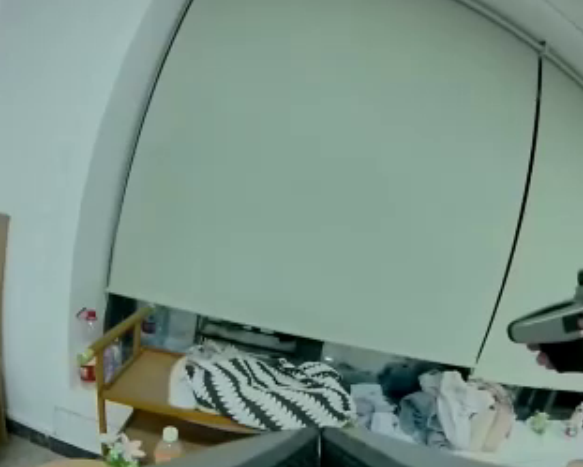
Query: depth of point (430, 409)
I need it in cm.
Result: ~109.3 cm
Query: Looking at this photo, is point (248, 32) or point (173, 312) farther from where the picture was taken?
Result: Point (173, 312)
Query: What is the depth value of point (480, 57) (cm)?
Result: ~119.8 cm
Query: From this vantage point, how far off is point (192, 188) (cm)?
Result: ~112.1 cm
